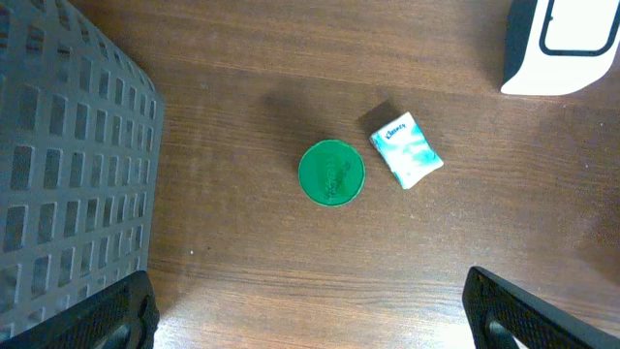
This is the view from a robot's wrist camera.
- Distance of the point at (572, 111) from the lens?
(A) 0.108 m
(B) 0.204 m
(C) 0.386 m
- C
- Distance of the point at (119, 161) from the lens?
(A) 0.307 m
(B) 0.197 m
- A
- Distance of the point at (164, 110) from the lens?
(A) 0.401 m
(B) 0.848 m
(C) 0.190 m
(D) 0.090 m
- A
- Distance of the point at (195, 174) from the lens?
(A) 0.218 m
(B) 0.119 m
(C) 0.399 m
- C
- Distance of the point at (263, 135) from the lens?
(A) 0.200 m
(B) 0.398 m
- B
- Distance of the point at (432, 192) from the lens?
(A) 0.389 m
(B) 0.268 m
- A
